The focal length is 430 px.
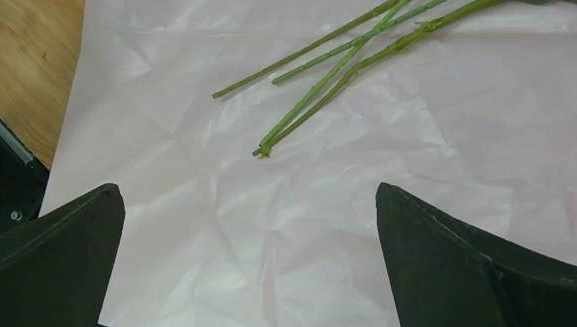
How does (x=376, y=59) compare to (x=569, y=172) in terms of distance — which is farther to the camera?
(x=376, y=59)

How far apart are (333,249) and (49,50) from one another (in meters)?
0.372

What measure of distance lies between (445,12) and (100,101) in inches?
12.33

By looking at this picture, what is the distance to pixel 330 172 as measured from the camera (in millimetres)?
334

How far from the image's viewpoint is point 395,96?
330mm

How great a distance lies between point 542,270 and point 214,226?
0.966 feet

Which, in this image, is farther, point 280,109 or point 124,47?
point 124,47

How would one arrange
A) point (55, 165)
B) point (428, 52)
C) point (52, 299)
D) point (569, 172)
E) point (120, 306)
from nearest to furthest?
point (52, 299), point (569, 172), point (428, 52), point (120, 306), point (55, 165)

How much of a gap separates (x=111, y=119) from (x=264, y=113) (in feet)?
0.501

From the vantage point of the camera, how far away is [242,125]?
0.361 meters

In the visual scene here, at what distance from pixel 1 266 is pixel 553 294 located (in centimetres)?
9.1

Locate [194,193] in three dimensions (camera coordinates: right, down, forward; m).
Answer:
(-0.081, 0.025, 0.362)

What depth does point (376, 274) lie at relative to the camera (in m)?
0.311

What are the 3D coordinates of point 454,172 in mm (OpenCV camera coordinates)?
(114, 6, 308)

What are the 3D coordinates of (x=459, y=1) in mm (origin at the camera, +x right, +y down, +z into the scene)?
(128, -122, 328)

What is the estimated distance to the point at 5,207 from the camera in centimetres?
40.9

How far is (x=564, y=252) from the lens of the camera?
11.14 inches

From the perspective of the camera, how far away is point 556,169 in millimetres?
292

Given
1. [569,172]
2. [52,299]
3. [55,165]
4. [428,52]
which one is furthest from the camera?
[55,165]

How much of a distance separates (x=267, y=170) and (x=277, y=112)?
49 mm

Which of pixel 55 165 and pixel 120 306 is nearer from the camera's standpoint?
pixel 120 306

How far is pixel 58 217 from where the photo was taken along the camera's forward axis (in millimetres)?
103

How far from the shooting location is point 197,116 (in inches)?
14.73
